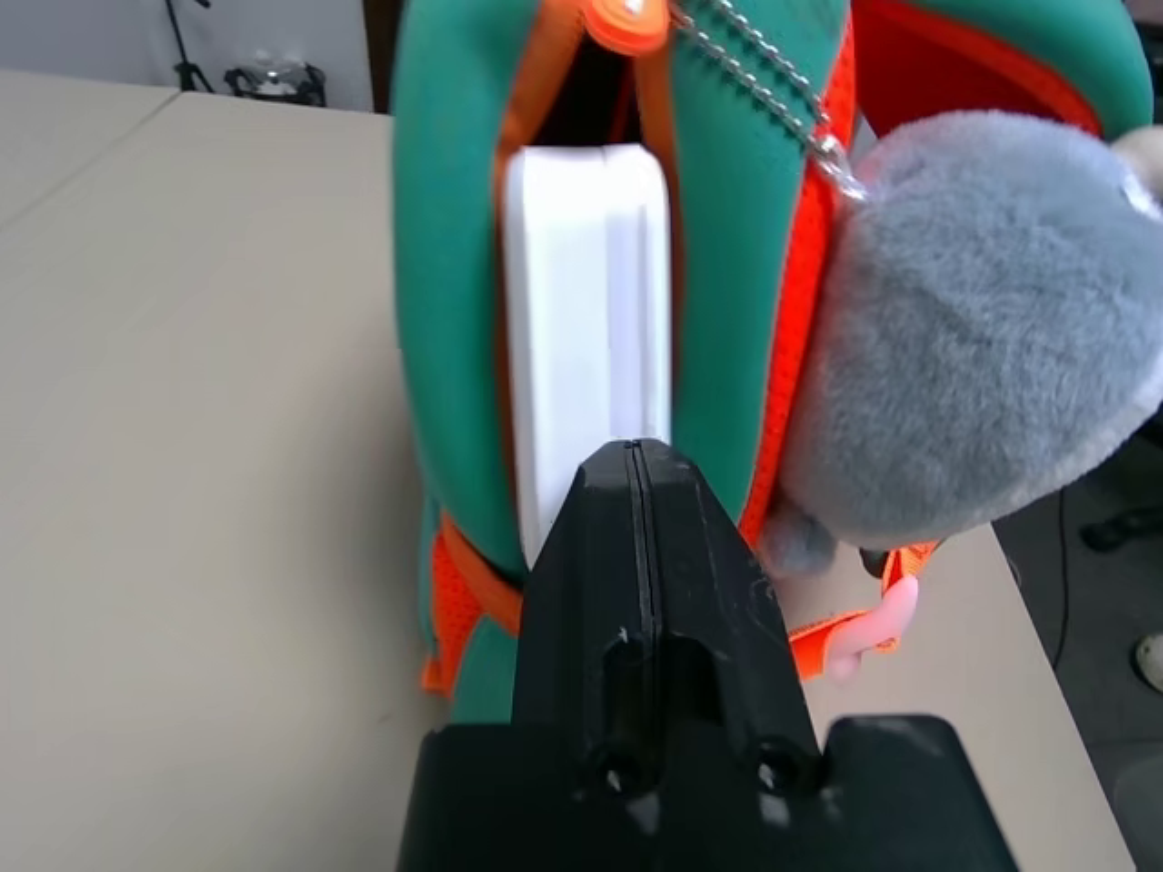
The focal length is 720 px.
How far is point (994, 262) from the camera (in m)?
0.115
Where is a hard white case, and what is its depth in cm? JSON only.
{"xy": [587, 327], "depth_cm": 13.0}
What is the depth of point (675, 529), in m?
0.093
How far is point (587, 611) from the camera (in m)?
0.081
